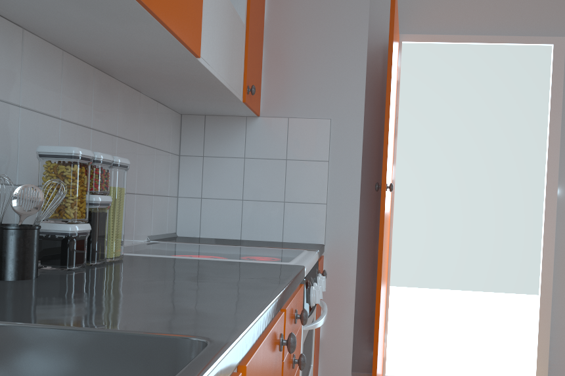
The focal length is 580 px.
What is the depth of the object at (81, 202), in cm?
136.9
